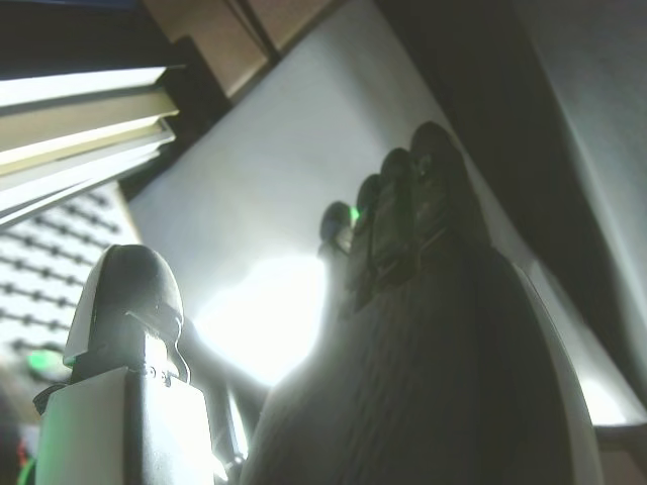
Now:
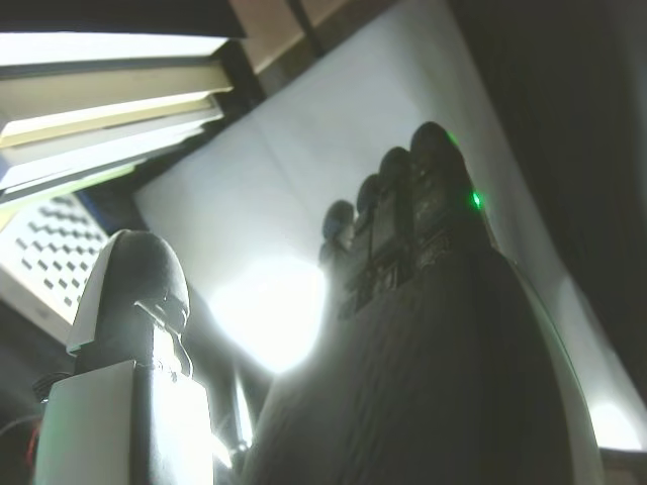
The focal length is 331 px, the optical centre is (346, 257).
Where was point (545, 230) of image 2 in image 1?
[507, 218]
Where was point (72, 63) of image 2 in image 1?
[17, 105]
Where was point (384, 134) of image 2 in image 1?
[333, 142]
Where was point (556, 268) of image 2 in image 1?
[523, 253]
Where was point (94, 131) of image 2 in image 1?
[45, 164]
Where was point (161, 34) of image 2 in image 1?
[97, 71]
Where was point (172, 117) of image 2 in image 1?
[122, 144]
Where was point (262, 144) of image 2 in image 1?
[223, 161]
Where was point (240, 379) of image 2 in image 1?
[233, 397]
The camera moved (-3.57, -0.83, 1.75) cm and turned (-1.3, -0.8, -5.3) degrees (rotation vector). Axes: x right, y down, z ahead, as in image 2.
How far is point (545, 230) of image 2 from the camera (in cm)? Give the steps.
Match in image 1: (507, 218)
Lens distortion: small
With the camera's turn undone = (507, 218) rotated by (1.3, 0.8, 5.3) degrees = (516, 225)
Shift in x = 516 - 545 = -29 px
Pixels from centre = 516 - 346 = 170 px
Depth = (focal length * move right - pixels from centre * move ahead) / shift = (331 * (-3.57) - 170 * 1.75) / (-29) = (-1181.67 - 297.5) / (-29) = -1479.17 / (-29) = 51.0 cm
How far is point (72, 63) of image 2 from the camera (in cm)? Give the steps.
Match in image 1: (17, 105)
Lens distortion: too large to triangulate
Depth ~ 16.6 cm
